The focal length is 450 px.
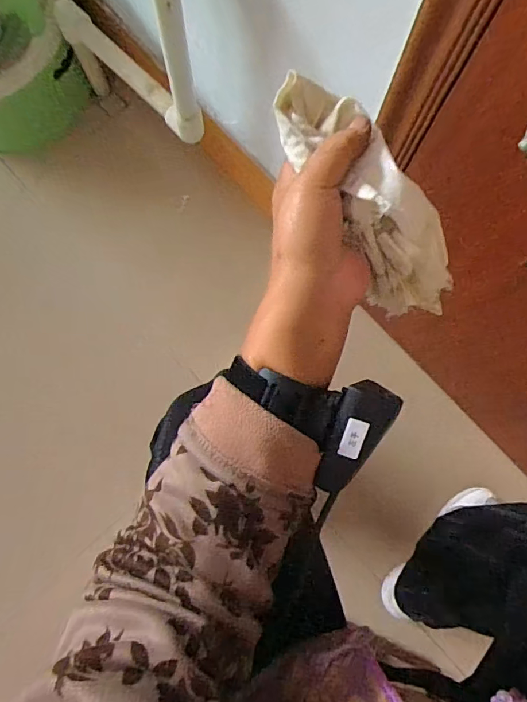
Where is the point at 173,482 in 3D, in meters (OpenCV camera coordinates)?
(-0.054, 0.079, 0.271)

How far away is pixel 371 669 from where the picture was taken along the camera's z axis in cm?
30.9

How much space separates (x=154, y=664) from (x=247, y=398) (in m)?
0.139

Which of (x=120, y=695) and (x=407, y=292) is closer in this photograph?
(x=120, y=695)

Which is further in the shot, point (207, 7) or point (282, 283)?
point (207, 7)

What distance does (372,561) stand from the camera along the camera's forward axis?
2.482 feet

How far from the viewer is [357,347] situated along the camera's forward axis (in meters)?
0.761

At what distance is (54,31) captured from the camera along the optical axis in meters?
0.814

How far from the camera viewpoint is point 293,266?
10.55 inches

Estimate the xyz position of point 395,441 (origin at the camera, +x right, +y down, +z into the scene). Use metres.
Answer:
(0.231, 0.158, 0.795)

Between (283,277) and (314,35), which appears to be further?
(314,35)

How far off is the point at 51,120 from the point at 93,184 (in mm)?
137

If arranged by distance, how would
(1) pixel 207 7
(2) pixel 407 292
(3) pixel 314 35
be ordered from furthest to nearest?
(1) pixel 207 7
(3) pixel 314 35
(2) pixel 407 292

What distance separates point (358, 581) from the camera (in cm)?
74.3

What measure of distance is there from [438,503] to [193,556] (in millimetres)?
664

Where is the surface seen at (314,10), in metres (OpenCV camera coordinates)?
(0.057, -0.379, 0.504)

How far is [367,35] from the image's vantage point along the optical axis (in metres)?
0.531

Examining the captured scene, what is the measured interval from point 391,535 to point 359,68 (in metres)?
0.701

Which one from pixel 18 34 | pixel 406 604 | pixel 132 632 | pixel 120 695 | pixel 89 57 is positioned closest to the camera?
pixel 120 695

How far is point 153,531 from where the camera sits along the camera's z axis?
0.865ft

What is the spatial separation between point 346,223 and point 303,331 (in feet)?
0.250

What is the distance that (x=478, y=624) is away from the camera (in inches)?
20.23

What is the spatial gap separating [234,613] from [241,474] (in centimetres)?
8.0
